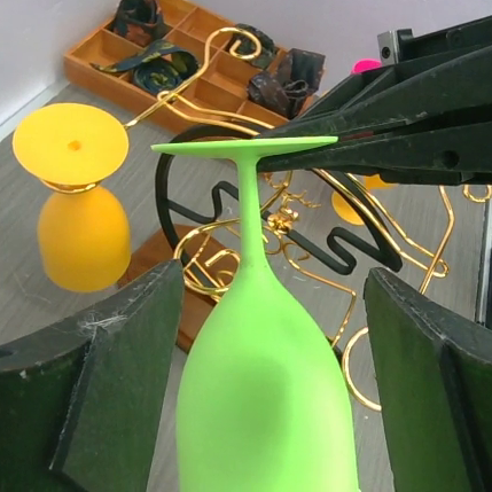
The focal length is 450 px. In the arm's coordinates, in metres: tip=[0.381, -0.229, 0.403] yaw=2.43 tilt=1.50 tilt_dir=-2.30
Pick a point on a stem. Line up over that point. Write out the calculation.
Stem: at (254, 259)
Spot straight below the gripper: (247, 313)
Offset right in the image ≈ 0.000 m
Offset up in the image ≈ 0.023 m
Image right, in the arm's axes = (cos(yaw), sin(yaw)) = (cos(2.43), sin(2.43)) = (-0.757, 0.653)
Image up, in the arm's axes = (-sin(yaw), cos(yaw)) = (-0.653, -0.757)
Move = offset right × image right + offset up × image up = 0.000 × (-0.757, 0.653) + 0.023 × (-0.653, -0.757) = (-0.015, -0.017) m
New position = tip + move = (0.381, -0.229) + (-0.015, -0.017) = (0.366, -0.246) m
Distance to move = √((-0.015)² + (-0.017)²) = 0.023 m
Lined up before the move (within 0.02 m)? 0.023 ≥ 0.02, so no
